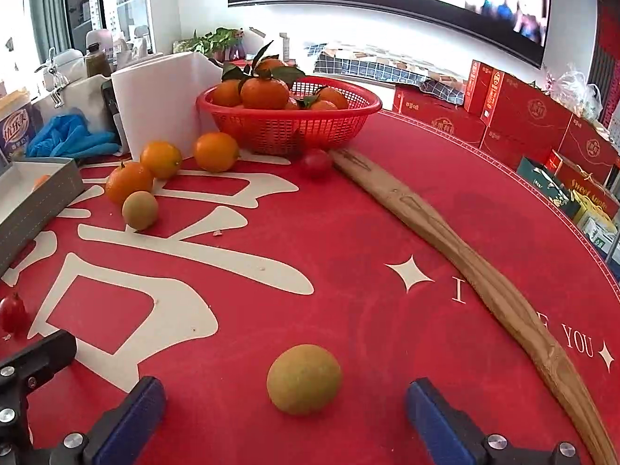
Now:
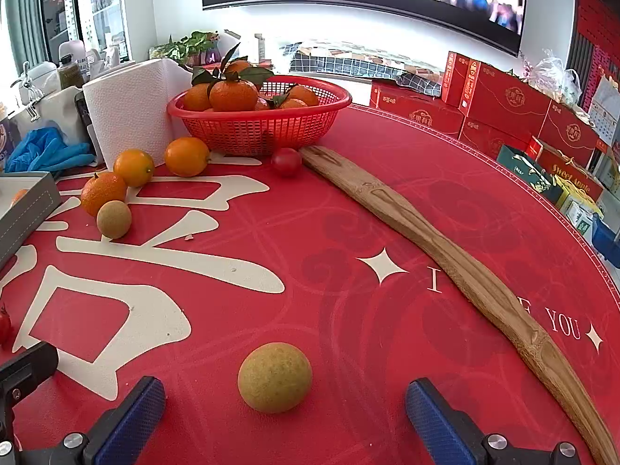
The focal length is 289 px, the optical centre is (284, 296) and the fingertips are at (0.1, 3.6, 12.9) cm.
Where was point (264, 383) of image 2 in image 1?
[295, 384]
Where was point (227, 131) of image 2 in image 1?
[258, 129]
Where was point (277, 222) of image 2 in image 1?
[306, 223]
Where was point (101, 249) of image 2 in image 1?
[125, 239]
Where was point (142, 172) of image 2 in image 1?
[169, 164]
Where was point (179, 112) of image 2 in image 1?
[209, 106]
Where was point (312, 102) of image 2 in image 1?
[342, 105]
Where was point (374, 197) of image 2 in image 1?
[402, 204]
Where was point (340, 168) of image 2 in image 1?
[369, 173]
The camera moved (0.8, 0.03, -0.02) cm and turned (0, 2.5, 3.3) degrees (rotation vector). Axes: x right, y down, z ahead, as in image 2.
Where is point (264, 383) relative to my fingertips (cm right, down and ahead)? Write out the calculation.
In image 1: (295, 384)
Lens distortion: too large to triangulate
Depth ≈ 9.6 cm
Right of the camera = (x − centre x) × depth ÷ focal length = (264 − 284) × 9.6 ÷ 289 = -0.7 cm
Down from the camera = (y − centre y) × depth ÷ focal length = (383 − 296) × 9.6 ÷ 289 = 2.9 cm
From the fingertips = (right, down, depth) − fingertips = (-0.7, 2.9, 9.6) − (0.1, 3.6, 12.9) = (-0.8, -0.7, -3.3) cm
Between the fingers? maybe
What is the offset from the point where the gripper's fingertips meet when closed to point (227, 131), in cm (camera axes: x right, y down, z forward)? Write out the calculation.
In image 1: (258, 129)
Lens distortion: too large to triangulate
Depth ≈ 19.5 cm
Right of the camera ≈ -4.4 cm
Down from the camera ≈ -12.8 cm
From the fingertips = (right, down, depth) − fingertips = (-4.4, -12.8, 19.5) − (0.1, 3.6, 12.9) = (-4.5, -16.4, 6.6) cm
Between the fingers? no
